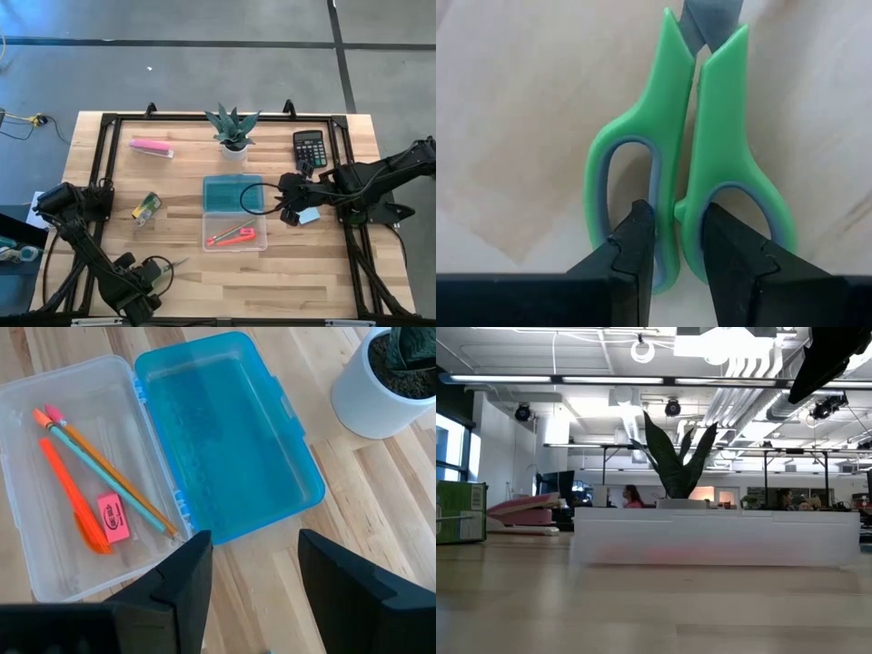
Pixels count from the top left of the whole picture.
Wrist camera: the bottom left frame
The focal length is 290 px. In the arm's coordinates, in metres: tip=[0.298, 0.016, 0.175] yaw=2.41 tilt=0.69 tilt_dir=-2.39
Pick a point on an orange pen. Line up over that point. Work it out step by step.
Orange pen: pixel (79, 500)
Going straight down, the gripper lands at: (230, 571)
Error right in the image ≈ -0.145 m
Error up in the image ≈ 0.064 m
Image right, in the arm's axes = (cos(yaw), sin(yaw)) = (cos(2.41), sin(2.41)) = (-0.744, 0.668)
Image up, in the arm's axes = (-sin(yaw), cos(yaw)) = (-0.668, -0.744)
Move = error right × image right + error up × image up = -0.145 × (-0.744, 0.668) + 0.064 × (-0.668, -0.744) = (0.065, -0.144) m
Goal = tip + move = (0.298, 0.016) + (0.065, -0.144) = (0.363, -0.128) m
Distance to move = √(0.065² + (-0.144)²) = 0.158 m
Lined up already (within 0.02 m)? 0.158 ≥ 0.02, so no
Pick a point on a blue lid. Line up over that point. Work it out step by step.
Blue lid: pixel (226, 437)
Going straight down, the gripper lands at: (230, 571)
Error right in the image ≈ -0.004 m
Error up in the image ≈ 0.143 m
Image right, in the arm's axes = (cos(yaw), sin(yaw)) = (cos(2.41), sin(2.41)) = (-0.744, 0.668)
Image up, in the arm's axes = (-sin(yaw), cos(yaw)) = (-0.668, -0.744)
Move = error right × image right + error up × image up = -0.004 × (-0.744, 0.668) + 0.143 × (-0.668, -0.744) = (-0.093, -0.109) m
Goal = tip + move = (0.298, 0.016) + (-0.093, -0.109) = (0.205, -0.093) m
Distance to move = √((-0.093)² + (-0.109)²) = 0.143 m
Lined up already (within 0.02 m)? 0.143 ≥ 0.02, so no
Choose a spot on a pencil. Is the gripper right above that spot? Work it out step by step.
Pencil: pixel (108, 477)
Going straight down, the gripper lands at: (230, 571)
Error right in the image ≈ -0.121 m
Error up in the image ≈ 0.088 m
Image right, in the arm's axes = (cos(yaw), sin(yaw)) = (cos(2.41), sin(2.41)) = (-0.744, 0.668)
Image up, in the arm's axes = (-sin(yaw), cos(yaw)) = (-0.668, -0.744)
Move = error right × image right + error up × image up = -0.121 × (-0.744, 0.668) + 0.088 × (-0.668, -0.744) = (0.031, -0.146) m
Goal = tip + move = (0.298, 0.016) + (0.031, -0.146) = (0.329, -0.130) m
Distance to move = √(0.031² + (-0.146)²) = 0.149 m
Lined up (within 0.02 m)? 0.149 ≥ 0.02, so no
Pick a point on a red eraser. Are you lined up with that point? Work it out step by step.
Red eraser: pixel (114, 520)
Going straight down, the gripper lands at: (230, 571)
Error right in the image ≈ -0.111 m
Error up in the image ≈ 0.046 m
Image right, in the arm's axes = (cos(yaw), sin(yaw)) = (cos(2.41), sin(2.41)) = (-0.744, 0.668)
Image up, in the arm's axes = (-sin(yaw), cos(yaw)) = (-0.668, -0.744)
Move = error right × image right + error up × image up = -0.111 × (-0.744, 0.668) + 0.046 × (-0.668, -0.744) = (0.052, -0.108) m
Goal = tip + move = (0.298, 0.016) + (0.052, -0.108) = (0.350, -0.092) m
Distance to move = √(0.052² + (-0.108)²) = 0.120 m
Lined up (within 0.02 m)? 0.120 ≥ 0.02, so no
